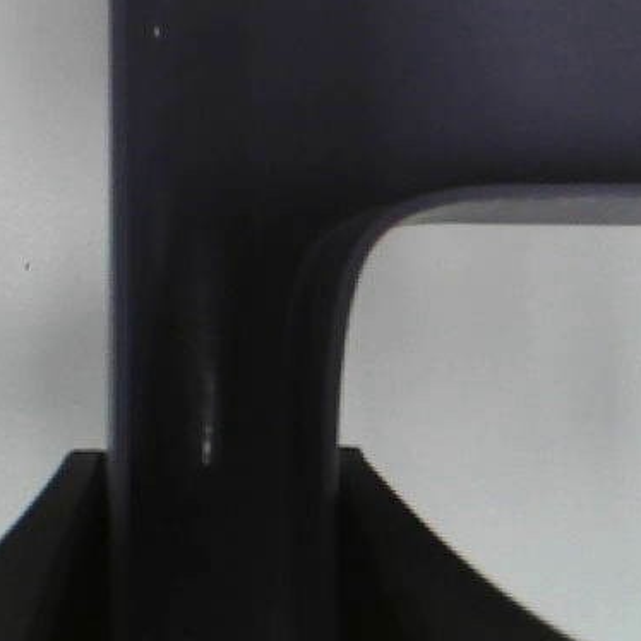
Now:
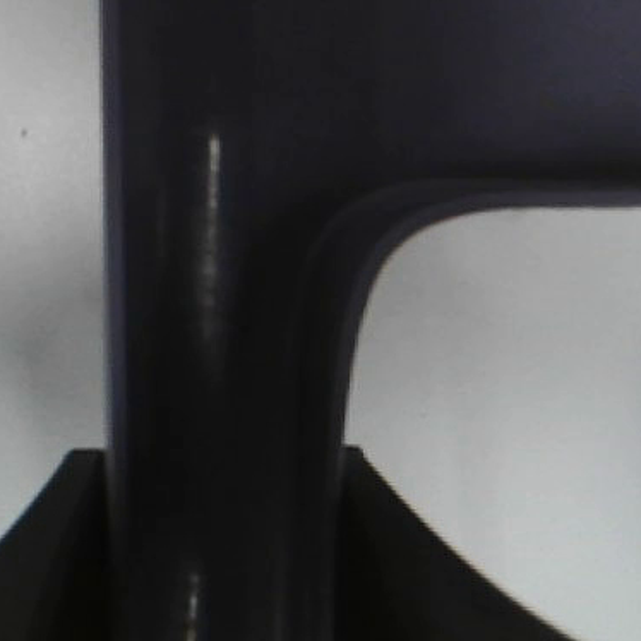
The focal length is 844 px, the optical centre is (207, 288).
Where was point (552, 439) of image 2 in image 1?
[497, 516]
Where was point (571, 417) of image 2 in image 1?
[512, 495]
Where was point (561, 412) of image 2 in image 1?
[503, 490]
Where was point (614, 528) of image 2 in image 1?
[557, 598]
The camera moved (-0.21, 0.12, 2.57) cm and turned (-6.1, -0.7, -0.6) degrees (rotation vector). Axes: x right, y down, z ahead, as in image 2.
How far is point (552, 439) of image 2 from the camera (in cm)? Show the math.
Same point in image 1: (497, 516)
Lens distortion: small
Without the rotation = (497, 516) rotated by (6.1, 0.7, 0.6) degrees = (500, 426)
Shift in x = 500 − 552 = -52 px
Pixels from centre = 500 − 207 = 293 px
Depth = (focal length × move right − pixels from centre × move ahead) / shift = (844 × (-0.21) − 293 × 2.57) / (-52) = (-177.24 − 753.01) / (-52) = -930.25 / (-52) = 17.9 cm
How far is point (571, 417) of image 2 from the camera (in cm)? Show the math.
Same point in image 1: (512, 495)
Lens distortion: small
Without the rotation = (512, 495) rotated by (6.1, 0.7, 0.6) degrees = (516, 406)
Shift in x = 516 − 571 = -55 px
Pixels from centre = 516 − 207 = 309 px
Depth = (focal length × move right − pixels from centre × move ahead) / shift = (844 × (-0.21) − 309 × 2.57) / (-55) = (-177.24 − 794.13) / (-55) = -971.37 / (-55) = 17.7 cm
